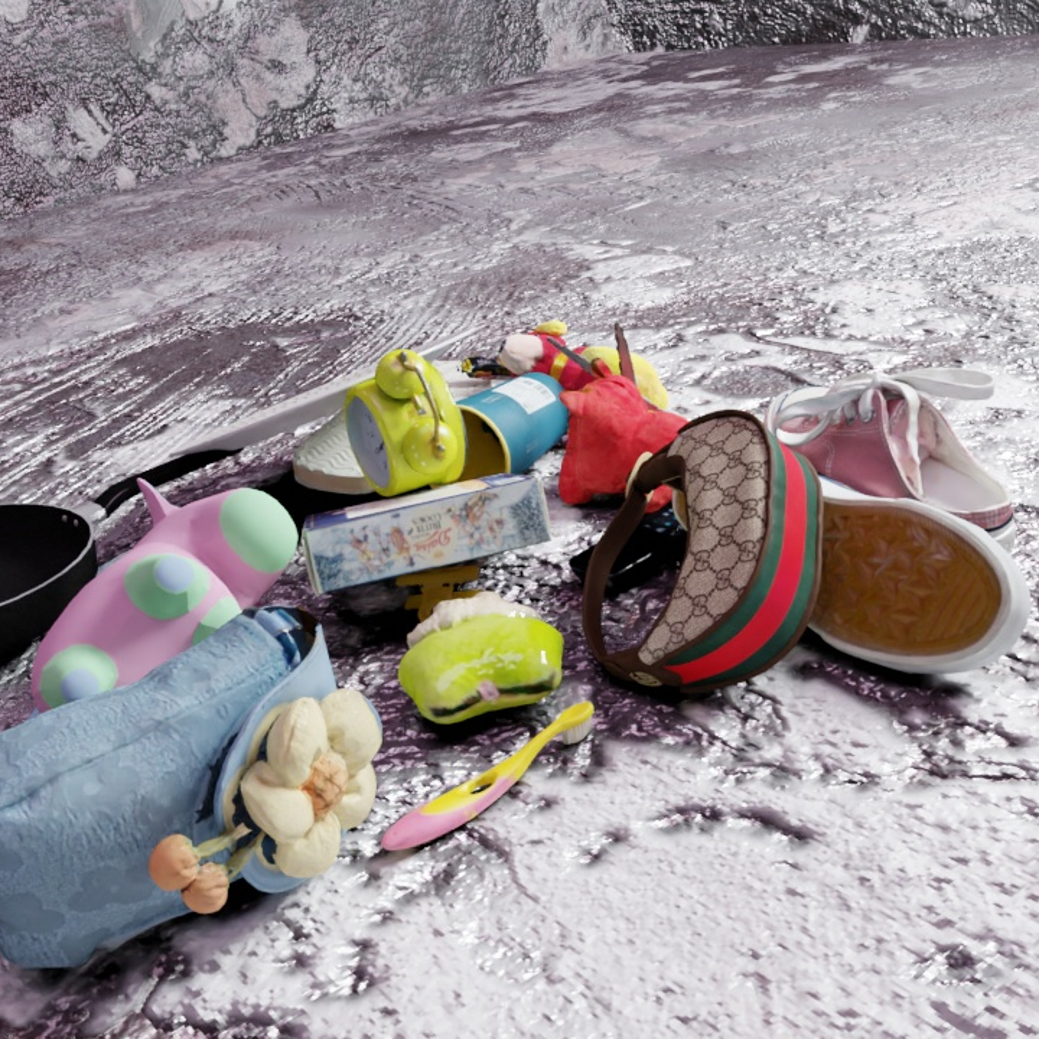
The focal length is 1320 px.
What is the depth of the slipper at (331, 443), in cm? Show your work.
Edges: (315, 489), (459, 360)
Actual span across the view ≈ 15.4 cm
Span in the image = √((459 - 315)² + (489 - 360)²) = 193 px
Distance from the camera = focal length · actual span / span in the image = 1320 · 15.4 / 193 = 105.3 cm
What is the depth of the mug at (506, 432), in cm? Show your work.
Edges: (461, 417), (569, 417)
Actual span across the view ≈ 8.0 cm
Span in the image = 569 - 461 = 108 px
Distance from the camera = focal length · actual span / span in the image = 1320 · 8.0 / 108 = 97.8 cm
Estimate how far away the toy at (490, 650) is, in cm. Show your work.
Edges: (399, 662), (562, 662)
Actual span across the view ≈ 9.0 cm
Span in the image = 562 - 399 = 163 px
Distance from the camera = focal length · actual span / span in the image = 1320 · 9.0 / 163 = 72.9 cm
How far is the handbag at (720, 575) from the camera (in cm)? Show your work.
Edges: (702, 415), (702, 690)
Actual span across the view ≈ 15.1 cm
Span in the image = 690 - 415 = 275 px
Distance from the camera = focal length · actual span / span in the image = 1320 · 15.1 / 275 = 72.5 cm
